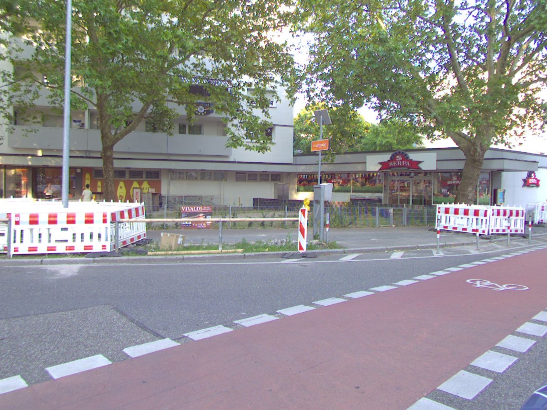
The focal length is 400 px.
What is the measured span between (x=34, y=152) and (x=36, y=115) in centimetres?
270

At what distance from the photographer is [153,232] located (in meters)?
13.7

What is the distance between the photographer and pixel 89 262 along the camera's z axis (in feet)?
27.5

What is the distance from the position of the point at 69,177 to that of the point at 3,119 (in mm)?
7964

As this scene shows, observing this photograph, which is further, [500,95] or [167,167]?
[167,167]

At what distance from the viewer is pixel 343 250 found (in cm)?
1115

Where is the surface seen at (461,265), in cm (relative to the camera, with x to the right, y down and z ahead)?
(393, 122, 922)

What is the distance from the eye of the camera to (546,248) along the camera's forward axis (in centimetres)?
1299

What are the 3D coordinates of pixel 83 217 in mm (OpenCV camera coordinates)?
(-4319, 277, 8791)

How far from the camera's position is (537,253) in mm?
11672

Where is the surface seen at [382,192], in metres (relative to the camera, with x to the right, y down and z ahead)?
(7.53, -0.90, 29.78)

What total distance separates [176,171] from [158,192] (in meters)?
2.14

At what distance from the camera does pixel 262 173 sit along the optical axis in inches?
1275

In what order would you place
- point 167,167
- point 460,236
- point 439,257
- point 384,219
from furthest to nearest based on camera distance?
point 167,167, point 384,219, point 460,236, point 439,257

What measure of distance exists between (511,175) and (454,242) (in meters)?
18.6

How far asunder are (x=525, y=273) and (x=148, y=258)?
24.9 feet

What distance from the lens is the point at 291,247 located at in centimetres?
1085

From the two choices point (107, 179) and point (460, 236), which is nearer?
point (460, 236)

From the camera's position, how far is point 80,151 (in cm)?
2617

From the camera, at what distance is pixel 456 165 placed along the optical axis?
2545 centimetres

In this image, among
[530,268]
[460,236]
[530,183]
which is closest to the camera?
[530,268]

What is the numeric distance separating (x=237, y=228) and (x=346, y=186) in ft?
57.0

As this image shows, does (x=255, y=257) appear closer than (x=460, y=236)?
Yes
